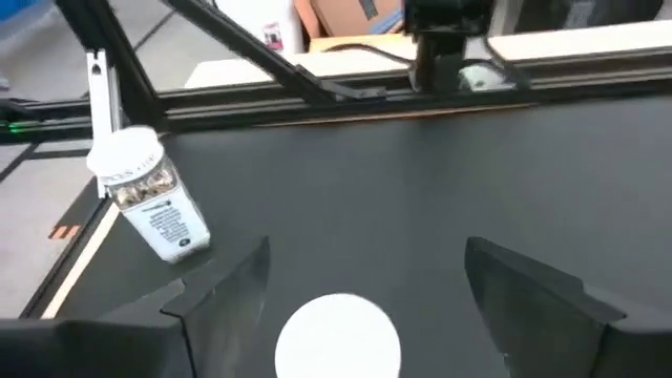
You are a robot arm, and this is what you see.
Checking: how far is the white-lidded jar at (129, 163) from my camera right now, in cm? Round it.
Roughly 22cm.
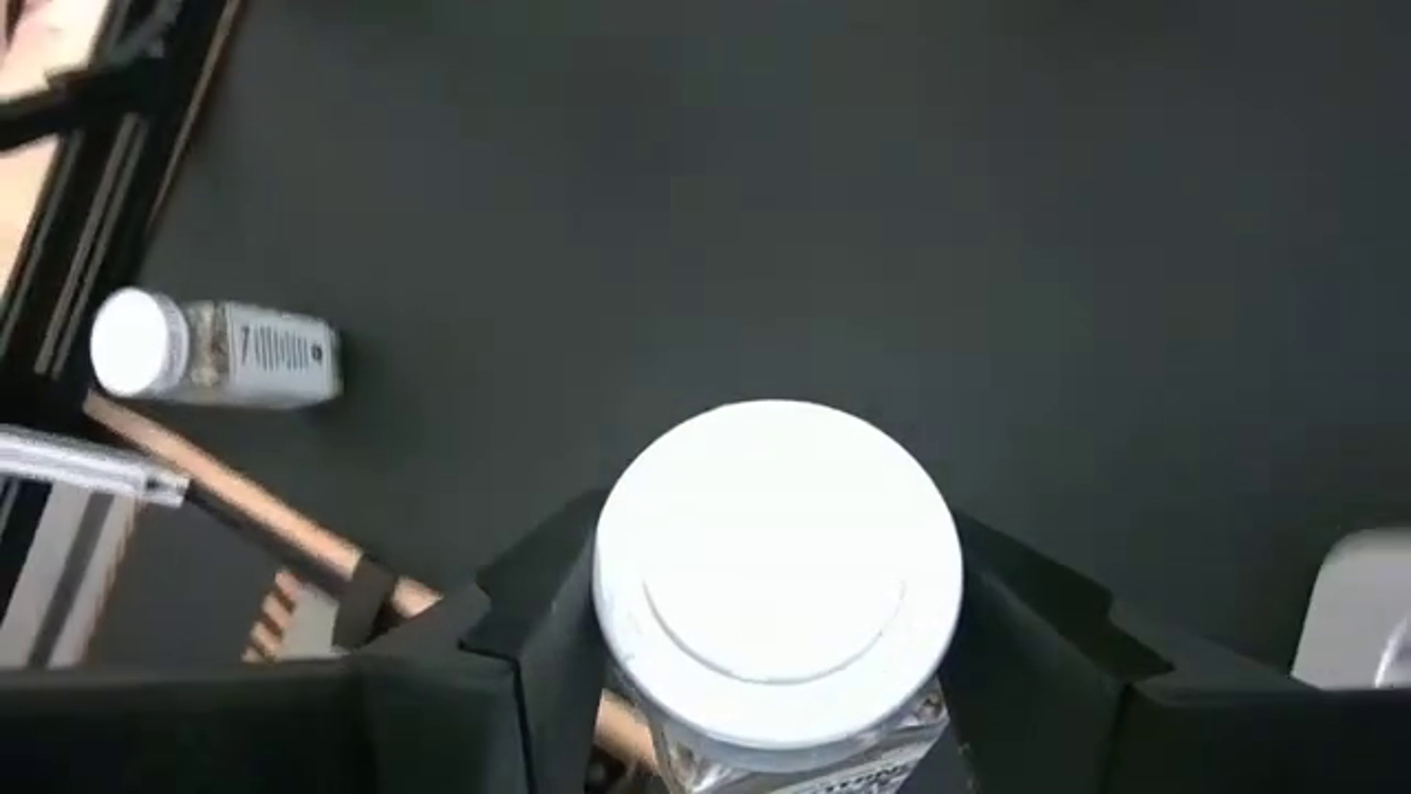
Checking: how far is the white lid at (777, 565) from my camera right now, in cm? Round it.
Roughly 8cm.
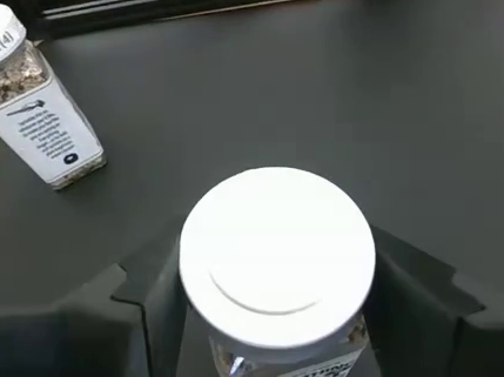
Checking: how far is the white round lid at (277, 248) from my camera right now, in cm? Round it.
Roughly 8cm.
